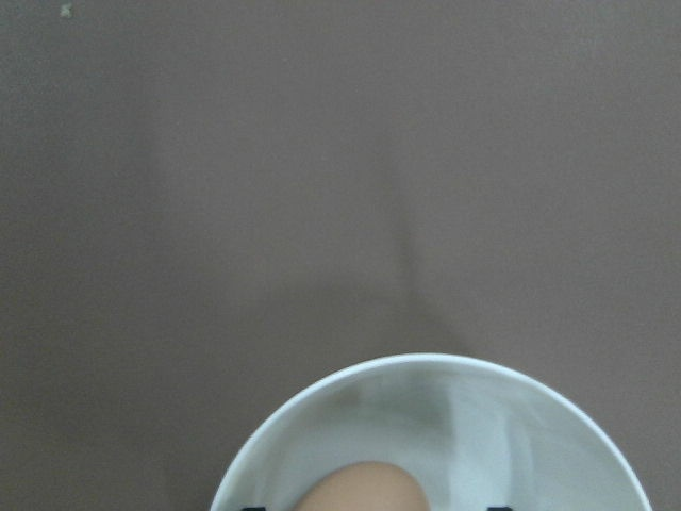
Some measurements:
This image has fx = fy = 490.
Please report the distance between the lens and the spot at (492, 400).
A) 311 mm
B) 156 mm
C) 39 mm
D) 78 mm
B
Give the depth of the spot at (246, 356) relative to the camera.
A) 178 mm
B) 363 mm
A
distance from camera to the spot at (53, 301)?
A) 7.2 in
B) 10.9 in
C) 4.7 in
A
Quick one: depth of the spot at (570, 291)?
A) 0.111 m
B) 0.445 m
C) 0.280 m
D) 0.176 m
D
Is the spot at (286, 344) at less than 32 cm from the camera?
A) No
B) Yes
B
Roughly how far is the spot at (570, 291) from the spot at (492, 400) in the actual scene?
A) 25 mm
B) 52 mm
B
